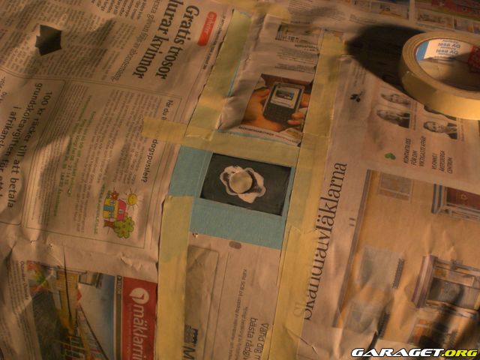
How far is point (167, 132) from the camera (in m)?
0.373
